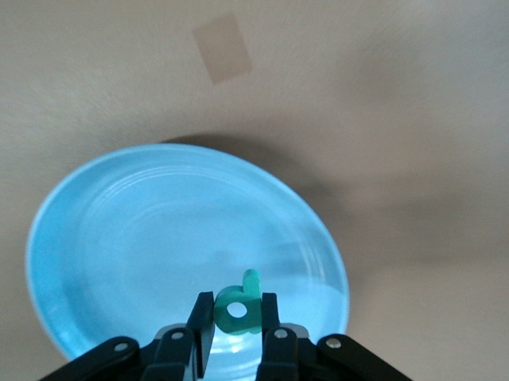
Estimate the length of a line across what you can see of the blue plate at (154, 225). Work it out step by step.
Physical size ≈ 18.0 cm
Edge pixels: (28, 257), (330, 235)
Apparent size = √((330 - 28)² + (257 - 235)²) = 303 px
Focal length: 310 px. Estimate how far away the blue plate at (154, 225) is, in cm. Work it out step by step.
Depth = focal length × physical size / apparent size = 310 × 18.0 / 303 = 18.4 cm
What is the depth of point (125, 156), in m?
0.163
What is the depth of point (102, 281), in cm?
20.8
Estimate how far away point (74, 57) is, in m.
0.169
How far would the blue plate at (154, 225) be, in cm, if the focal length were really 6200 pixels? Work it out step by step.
Depth = focal length × physical size / apparent size = 6200 × 18.0 / 303 = 368.3 cm
